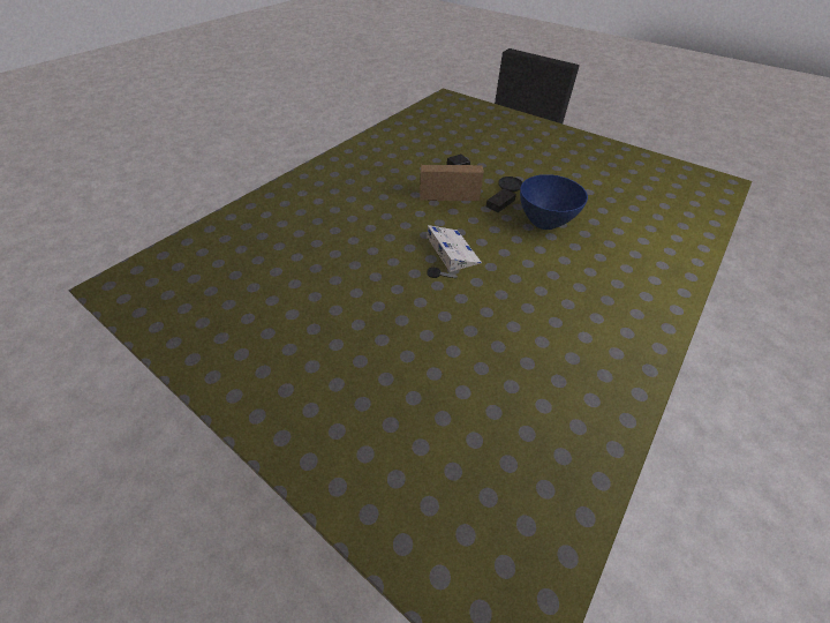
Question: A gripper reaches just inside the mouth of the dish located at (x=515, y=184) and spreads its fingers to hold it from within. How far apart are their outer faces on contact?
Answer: ~0.05 meters

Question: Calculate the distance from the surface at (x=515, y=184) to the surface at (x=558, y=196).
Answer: ~0.12 meters

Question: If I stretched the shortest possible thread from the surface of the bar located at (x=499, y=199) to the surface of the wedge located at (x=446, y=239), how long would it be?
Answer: ~0.11 meters

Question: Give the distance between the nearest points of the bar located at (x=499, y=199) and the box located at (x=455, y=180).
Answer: ~0.02 meters

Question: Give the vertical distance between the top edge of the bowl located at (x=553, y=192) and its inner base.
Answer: ~0.06 meters

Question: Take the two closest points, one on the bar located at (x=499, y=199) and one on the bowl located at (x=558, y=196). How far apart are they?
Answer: ~0.04 meters

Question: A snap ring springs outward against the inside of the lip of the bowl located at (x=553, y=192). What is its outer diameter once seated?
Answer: ~0.13 meters

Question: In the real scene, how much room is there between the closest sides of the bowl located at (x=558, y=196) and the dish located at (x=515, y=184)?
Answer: ~0.06 meters

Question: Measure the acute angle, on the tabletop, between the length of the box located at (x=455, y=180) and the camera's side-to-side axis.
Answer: ~0°

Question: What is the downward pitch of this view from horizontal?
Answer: ~49°

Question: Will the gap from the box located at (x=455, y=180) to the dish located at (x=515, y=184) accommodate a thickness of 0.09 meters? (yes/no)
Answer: No

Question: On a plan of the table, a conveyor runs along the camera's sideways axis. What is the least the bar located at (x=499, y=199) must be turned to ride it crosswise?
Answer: ~42°

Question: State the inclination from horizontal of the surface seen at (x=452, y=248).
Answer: ~24°

